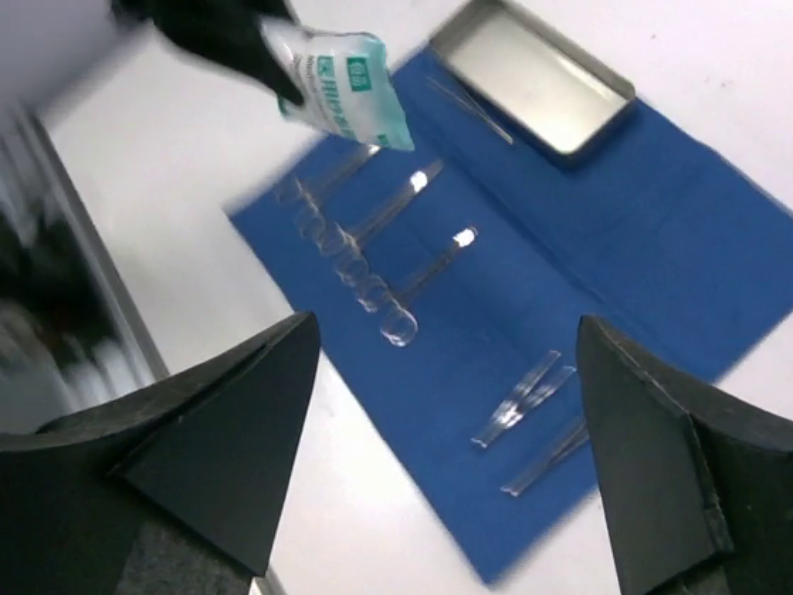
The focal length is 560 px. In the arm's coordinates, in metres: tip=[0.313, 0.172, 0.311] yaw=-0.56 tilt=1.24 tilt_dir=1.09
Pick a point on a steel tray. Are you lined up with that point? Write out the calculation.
Steel tray: pixel (535, 71)
Spot straight below the gripper: (554, 413)
Gap right in the picture ≈ -0.002 m
Gap up in the picture ≈ 0.314 m
Picture right, in the arm's axes = (cos(yaw), sin(yaw)) = (cos(-0.56), sin(-0.56)) = (0.847, -0.531)
Picture up, in the arm's axes = (-sin(yaw), cos(yaw)) = (0.531, 0.847)
Move = gap right · picture right + gap up · picture up = -0.002 · (0.847, -0.531) + 0.314 · (0.531, 0.847) = (0.165, 0.267) m
Target = tip + move = (0.313, 0.172) + (0.165, 0.267) = (0.478, 0.439) m
Length of the move = √(0.165² + 0.267²) = 0.314 m
Lined up (within 0.02 m)? 0.314 ≥ 0.02, so no
